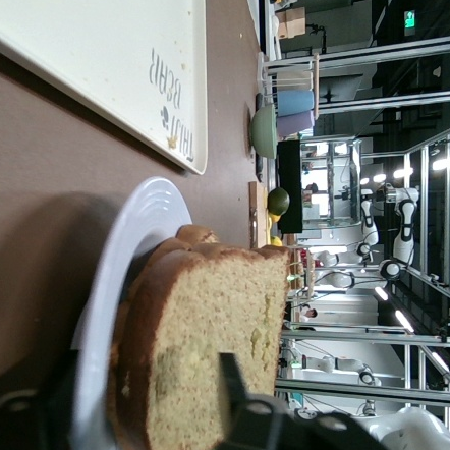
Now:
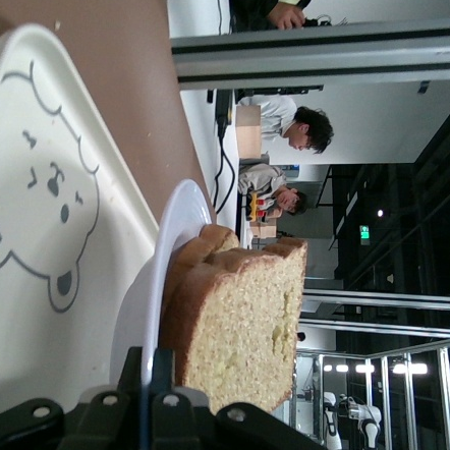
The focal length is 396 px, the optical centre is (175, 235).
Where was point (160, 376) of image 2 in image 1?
on the gripper
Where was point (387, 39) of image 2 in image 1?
out of view
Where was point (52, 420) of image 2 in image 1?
on the gripper
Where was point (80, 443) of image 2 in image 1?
on the gripper
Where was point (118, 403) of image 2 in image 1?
on the gripper
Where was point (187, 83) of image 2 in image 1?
out of view
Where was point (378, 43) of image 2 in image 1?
out of view
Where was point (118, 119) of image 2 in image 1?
out of view
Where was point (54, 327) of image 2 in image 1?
out of view
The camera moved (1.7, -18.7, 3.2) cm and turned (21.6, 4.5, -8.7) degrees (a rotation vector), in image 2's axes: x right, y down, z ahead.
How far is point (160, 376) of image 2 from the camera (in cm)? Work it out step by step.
Same point in image 1: it moves with the camera, so can't triangulate
Depth by eye ~ 13.6 cm
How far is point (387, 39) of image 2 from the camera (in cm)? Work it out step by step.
Same point in image 1: out of view, so can't triangulate
Depth by eye ~ 35.1 cm
